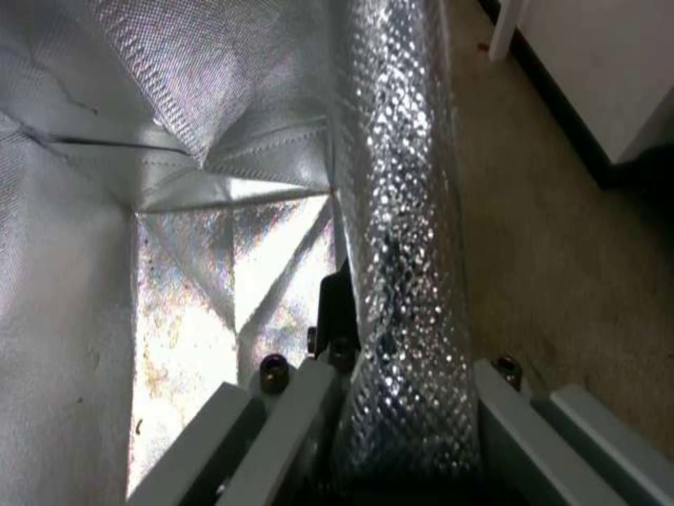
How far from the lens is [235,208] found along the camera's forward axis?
0.268 m

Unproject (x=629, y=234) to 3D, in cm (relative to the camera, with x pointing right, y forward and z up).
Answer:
(67.3, 78.1, 3.7)

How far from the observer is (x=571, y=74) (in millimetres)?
881

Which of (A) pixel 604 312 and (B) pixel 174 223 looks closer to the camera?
(B) pixel 174 223

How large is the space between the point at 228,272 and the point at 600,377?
0.708 meters

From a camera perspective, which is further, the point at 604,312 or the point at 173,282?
the point at 604,312

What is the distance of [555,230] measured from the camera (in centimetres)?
78.0

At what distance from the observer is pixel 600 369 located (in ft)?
2.119

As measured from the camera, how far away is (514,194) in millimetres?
819

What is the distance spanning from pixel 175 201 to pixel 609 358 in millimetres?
783

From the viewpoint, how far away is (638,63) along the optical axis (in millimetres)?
723

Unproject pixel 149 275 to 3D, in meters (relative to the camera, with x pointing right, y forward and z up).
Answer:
(-0.148, 0.268, -0.012)

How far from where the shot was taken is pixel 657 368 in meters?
0.652

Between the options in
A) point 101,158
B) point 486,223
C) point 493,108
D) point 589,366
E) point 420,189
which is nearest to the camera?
point 420,189

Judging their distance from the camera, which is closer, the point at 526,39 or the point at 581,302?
the point at 581,302

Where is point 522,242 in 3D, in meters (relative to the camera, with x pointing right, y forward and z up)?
(0.415, 0.763, 0.023)

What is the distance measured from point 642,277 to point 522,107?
0.429 meters

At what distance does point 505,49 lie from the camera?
102.4 cm

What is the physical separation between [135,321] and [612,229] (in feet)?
3.126

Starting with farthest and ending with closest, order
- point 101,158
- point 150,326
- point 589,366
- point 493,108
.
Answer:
point 493,108, point 589,366, point 150,326, point 101,158

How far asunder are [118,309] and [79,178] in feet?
0.245

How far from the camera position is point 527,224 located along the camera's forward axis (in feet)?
2.573

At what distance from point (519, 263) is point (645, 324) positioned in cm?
25.4
